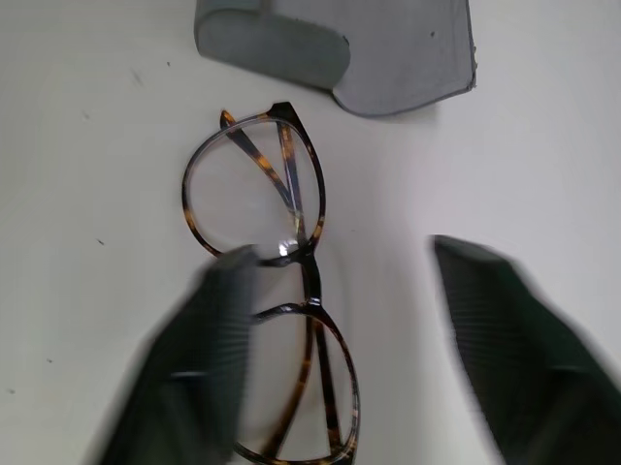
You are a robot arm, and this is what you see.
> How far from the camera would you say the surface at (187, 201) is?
Roughly 13.1 cm
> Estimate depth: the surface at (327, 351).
Roughly 13.8 cm
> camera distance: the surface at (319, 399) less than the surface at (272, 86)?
Yes
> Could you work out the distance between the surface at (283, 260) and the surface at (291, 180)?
Roughly 3.3 cm
